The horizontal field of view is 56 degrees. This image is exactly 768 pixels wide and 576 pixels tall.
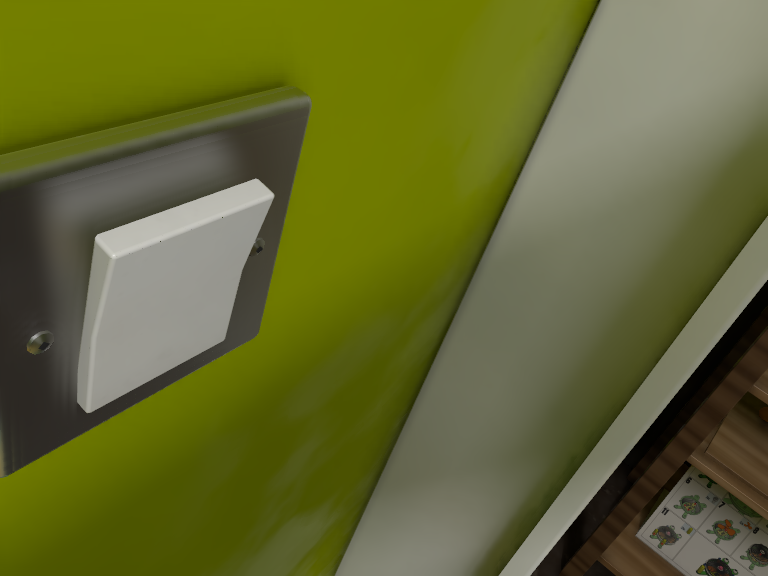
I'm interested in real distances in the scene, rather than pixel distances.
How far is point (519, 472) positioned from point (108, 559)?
25.2 centimetres

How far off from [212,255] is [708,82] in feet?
0.738

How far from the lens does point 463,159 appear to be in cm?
30.1

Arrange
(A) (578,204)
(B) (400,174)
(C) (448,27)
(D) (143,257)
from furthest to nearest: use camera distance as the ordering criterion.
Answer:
(A) (578,204), (B) (400,174), (C) (448,27), (D) (143,257)

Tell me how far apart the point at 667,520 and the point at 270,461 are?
59.87 inches

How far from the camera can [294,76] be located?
18.4 centimetres

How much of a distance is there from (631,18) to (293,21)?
18.8cm

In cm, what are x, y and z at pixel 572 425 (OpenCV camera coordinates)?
(10.4, 7.6, 40.2)

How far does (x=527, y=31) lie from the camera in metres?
0.275

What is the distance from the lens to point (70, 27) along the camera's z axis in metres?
0.128

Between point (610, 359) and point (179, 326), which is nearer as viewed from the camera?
point (179, 326)

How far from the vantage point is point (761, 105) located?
0.938ft

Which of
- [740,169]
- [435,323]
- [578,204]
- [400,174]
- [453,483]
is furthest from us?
[453,483]

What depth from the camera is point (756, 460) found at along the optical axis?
1.381 meters

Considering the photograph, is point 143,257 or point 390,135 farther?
point 390,135

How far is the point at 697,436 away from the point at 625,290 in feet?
3.619

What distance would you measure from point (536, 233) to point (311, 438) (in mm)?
153

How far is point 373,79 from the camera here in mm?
213

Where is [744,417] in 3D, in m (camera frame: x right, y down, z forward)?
(0.726, 0.261, 1.468)

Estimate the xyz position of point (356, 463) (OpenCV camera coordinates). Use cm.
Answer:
(-1.7, 11.1, 46.0)

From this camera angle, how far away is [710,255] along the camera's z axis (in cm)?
32.0

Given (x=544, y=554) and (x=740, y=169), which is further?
(x=544, y=554)

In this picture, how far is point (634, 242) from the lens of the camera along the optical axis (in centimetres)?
34.0
